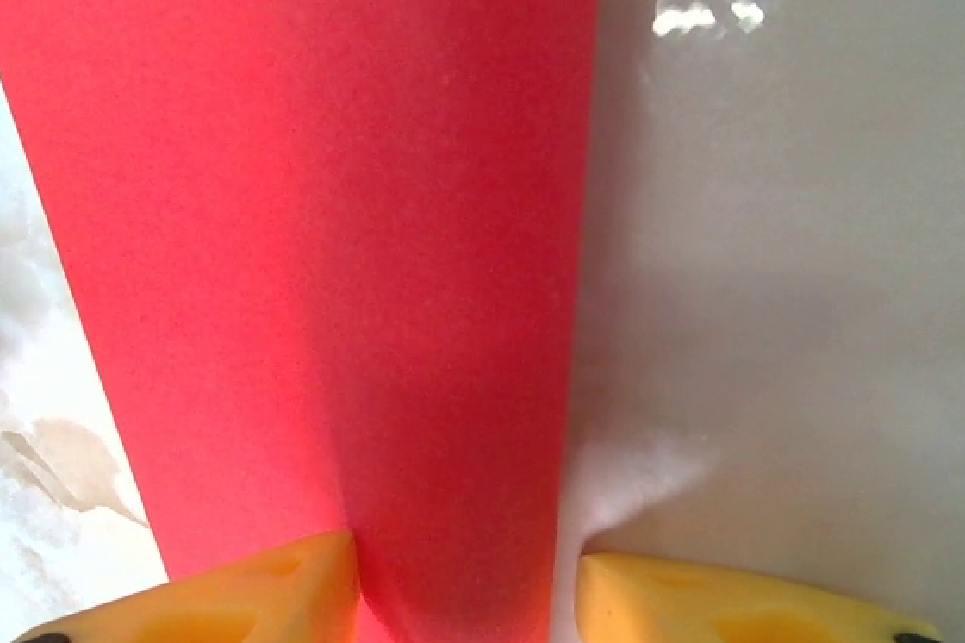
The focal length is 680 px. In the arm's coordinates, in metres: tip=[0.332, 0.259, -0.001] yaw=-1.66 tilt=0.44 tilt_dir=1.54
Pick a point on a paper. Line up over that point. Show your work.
Paper: at (309, 199)
Spot straight below the gripper: (486, 563)
Error right in the image: about -0.018 m
Error up in the image: about 0.052 m
Image right, in the arm's axes = (cos(yaw), sin(yaw)) = (cos(-1.66), sin(-1.66)) = (-0.089, -0.996)
Image up, in the arm's axes = (-sin(yaw), cos(yaw)) = (0.996, -0.089)
Move = error right * image right + error up * image up = -0.018 * (-0.089, -0.996) + 0.052 * (0.996, -0.089) = (0.053, 0.013) m
Goal = tip + move = (0.332, 0.259) + (0.053, 0.013) = (0.385, 0.272) m
Length of the move = sqrt(0.053^2 + 0.013^2) = 0.055 m
Lined up already (within 0.02 m)? 0.055 >= 0.02, so no
